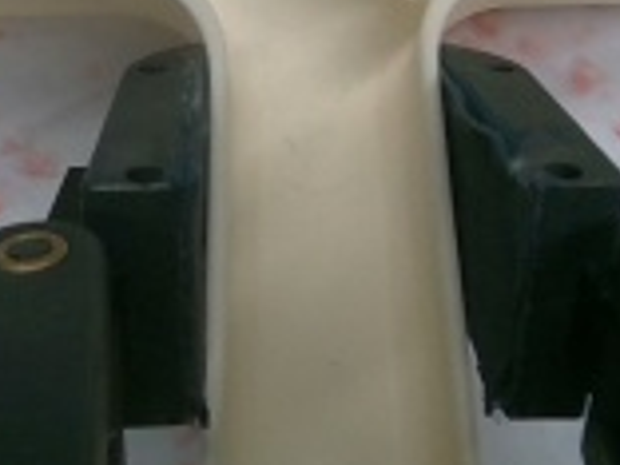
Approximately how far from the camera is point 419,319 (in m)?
0.10

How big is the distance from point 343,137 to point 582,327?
1.60 inches

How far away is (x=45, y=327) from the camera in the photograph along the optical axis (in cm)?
6.4

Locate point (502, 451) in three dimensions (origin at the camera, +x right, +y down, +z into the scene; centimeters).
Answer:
(2.4, 2.8, 11.3)

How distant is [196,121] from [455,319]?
3.8cm

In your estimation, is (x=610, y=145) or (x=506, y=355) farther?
(x=610, y=145)

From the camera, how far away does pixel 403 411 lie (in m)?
0.10

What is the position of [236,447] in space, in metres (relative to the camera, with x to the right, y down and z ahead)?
(-0.008, 0.024, 0.100)

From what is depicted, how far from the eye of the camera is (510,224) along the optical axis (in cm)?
7.8

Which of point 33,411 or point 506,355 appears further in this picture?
point 506,355

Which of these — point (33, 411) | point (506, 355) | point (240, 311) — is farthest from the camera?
point (240, 311)

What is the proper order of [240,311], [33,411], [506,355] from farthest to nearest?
[240,311] > [506,355] > [33,411]

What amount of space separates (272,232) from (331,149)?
1.3 cm

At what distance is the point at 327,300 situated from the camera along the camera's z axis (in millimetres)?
105

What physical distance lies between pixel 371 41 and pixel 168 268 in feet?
0.16

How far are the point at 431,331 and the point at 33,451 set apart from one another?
59 mm

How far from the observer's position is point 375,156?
107 mm

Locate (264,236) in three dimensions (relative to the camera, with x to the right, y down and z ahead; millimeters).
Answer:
(-6, 0, 106)

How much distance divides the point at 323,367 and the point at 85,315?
4.3cm

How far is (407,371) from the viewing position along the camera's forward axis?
105mm

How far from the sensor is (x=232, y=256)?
0.10 metres

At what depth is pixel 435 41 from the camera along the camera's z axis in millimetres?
97
